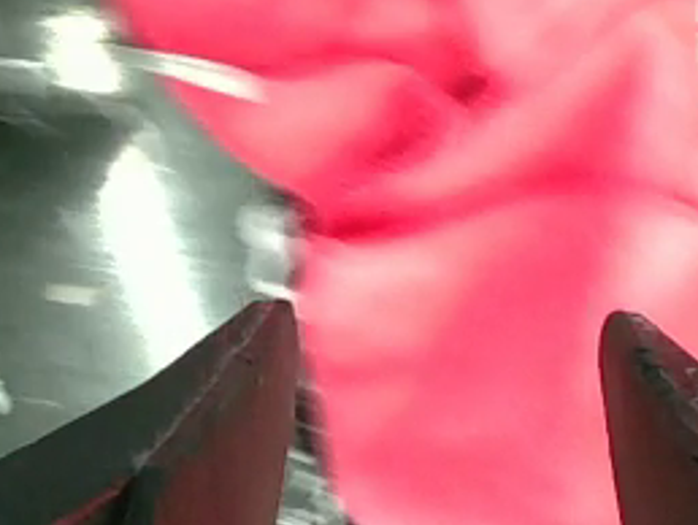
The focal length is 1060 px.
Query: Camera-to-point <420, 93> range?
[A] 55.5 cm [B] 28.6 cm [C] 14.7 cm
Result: B
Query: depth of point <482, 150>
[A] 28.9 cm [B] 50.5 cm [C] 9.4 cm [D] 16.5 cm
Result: A
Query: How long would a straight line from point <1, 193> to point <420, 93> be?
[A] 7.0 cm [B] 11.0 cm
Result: B
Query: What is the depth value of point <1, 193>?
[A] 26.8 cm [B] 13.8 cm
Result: A
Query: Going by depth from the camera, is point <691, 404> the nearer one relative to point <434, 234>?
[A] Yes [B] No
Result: A
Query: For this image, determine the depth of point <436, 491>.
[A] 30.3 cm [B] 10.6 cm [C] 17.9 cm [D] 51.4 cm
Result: A
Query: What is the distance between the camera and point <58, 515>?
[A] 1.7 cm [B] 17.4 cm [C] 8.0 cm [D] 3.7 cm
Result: C
